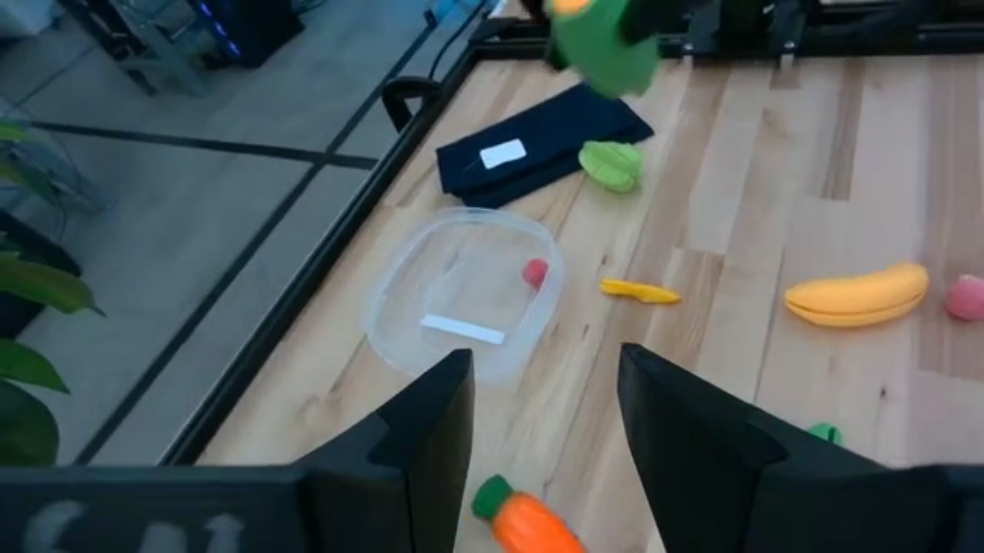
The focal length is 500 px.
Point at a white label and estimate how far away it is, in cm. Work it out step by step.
Position in the image: (500, 154)
Endpoints: (481, 161), (522, 147)
Apparent size = √((522 - 481)² + (161 - 147)²) = 43 px
True size ≈ 5.1 cm
Depth = focal length · true size / apparent size = 500 · 5.1 / 43 = 59.3 cm
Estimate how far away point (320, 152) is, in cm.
239.1
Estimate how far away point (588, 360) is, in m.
0.421
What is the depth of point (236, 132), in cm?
277.5
